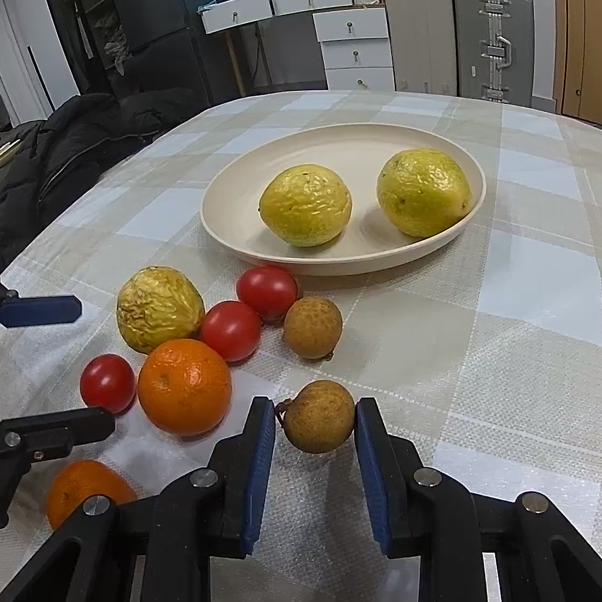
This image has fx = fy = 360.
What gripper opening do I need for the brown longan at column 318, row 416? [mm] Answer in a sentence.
Measured across, the brown longan at column 318, row 416 comes to 26 millimetres.

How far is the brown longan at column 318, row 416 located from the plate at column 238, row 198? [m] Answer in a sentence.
In the real scene, the brown longan at column 318, row 416 and the plate at column 238, row 198 are separated by 0.21 metres, point to point.

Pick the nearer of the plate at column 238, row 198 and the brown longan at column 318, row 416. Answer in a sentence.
For the plate at column 238, row 198 versus the brown longan at column 318, row 416, closer to the camera is the brown longan.

